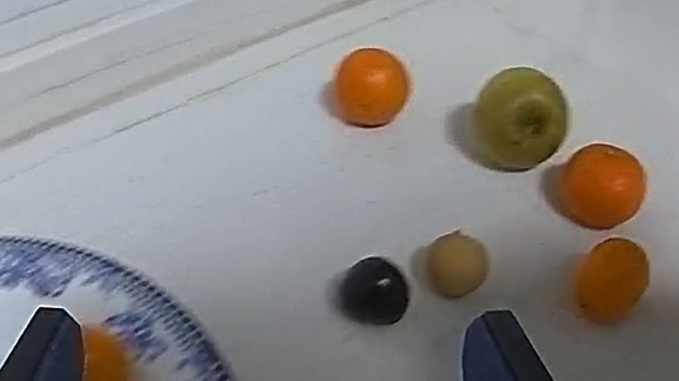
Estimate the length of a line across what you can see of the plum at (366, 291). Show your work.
Physical size ≈ 3.0 cm
Edges: (333, 291), (411, 291)
Size in the image = 411 − 333 = 78 px
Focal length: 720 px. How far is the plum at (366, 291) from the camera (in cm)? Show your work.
Depth = focal length × physical size / size in the image = 720 × 3.0 / 78 = 27.7 cm
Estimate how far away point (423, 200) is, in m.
0.336
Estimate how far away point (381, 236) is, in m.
0.318
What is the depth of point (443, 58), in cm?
43.7
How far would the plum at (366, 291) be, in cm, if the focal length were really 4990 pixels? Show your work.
Depth = focal length × physical size / size in the image = 4990 × 3.0 / 78 = 191.9 cm
